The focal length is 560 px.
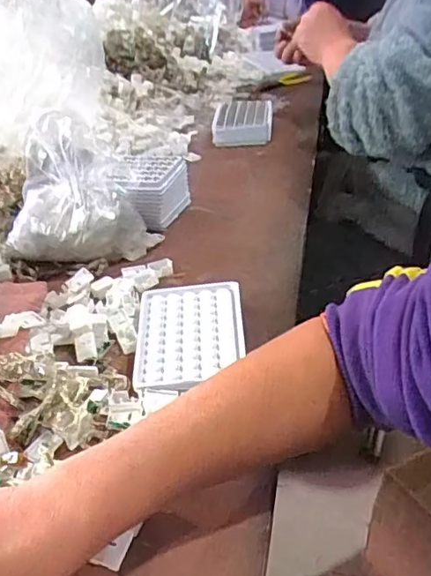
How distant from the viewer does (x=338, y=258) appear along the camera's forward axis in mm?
976

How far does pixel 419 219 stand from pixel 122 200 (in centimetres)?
51.4

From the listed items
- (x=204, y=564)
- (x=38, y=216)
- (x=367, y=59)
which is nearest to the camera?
(x=204, y=564)

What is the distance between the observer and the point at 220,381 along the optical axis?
34.2 centimetres

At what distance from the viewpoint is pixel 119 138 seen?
97.7 cm

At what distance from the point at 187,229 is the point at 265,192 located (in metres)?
0.161

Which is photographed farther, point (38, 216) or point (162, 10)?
point (162, 10)

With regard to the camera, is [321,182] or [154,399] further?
[321,182]

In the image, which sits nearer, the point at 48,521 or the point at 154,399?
the point at 48,521

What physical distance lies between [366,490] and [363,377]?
2.942 ft

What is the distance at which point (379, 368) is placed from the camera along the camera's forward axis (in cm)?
31.9

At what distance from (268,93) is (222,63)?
0.717ft

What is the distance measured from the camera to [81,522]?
280 mm

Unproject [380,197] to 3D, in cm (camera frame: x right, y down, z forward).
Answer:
(27.2, -14.8, 97.6)

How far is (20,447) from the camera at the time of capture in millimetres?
413

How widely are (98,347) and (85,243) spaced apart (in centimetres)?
16.5

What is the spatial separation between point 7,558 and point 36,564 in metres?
0.015

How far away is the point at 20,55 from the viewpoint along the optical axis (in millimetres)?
815

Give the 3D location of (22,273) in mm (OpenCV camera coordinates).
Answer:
(-226, -16, 651)

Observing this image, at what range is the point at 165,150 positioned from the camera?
3.199ft

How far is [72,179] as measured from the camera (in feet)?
2.085

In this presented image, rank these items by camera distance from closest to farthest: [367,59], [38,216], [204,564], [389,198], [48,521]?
[48,521]
[204,564]
[38,216]
[367,59]
[389,198]

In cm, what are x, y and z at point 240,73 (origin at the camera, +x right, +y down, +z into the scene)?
(5.1, -46.3, 129.2)
